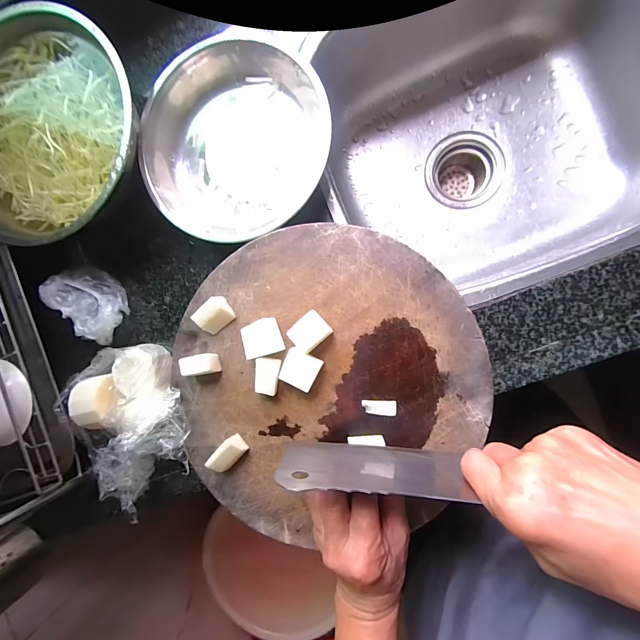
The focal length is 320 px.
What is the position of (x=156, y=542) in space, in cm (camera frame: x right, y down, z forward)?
(-36.5, 49.5, 71.4)

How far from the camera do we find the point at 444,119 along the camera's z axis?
1.547ft

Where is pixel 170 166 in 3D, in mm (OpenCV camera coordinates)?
(-167, -171, 358)

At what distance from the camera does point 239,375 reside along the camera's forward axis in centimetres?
32.5

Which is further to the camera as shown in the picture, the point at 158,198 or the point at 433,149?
the point at 433,149

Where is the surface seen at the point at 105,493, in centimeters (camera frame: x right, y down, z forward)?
(-22.4, 18.0, 33.4)

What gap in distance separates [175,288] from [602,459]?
40.2cm

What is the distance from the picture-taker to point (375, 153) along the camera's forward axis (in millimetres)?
484

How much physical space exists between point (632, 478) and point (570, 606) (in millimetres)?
120

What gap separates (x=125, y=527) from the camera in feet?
2.18

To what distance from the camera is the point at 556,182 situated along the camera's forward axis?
0.45 meters

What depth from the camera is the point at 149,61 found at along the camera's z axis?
1.232 feet

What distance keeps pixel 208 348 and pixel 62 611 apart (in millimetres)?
587

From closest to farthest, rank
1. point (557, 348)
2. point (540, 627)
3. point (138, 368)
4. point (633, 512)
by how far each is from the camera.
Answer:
point (633, 512)
point (540, 627)
point (557, 348)
point (138, 368)

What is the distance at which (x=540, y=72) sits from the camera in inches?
17.37

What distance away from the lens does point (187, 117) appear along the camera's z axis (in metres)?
0.35

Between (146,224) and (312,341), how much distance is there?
10.04 inches

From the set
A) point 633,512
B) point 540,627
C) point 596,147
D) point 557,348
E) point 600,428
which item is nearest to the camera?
point 633,512

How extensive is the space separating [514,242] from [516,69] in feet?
0.78

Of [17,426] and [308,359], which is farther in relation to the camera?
[17,426]

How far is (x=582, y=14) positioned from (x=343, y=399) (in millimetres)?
537

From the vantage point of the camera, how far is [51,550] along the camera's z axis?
32.6 cm

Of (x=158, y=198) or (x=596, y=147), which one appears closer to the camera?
(x=158, y=198)
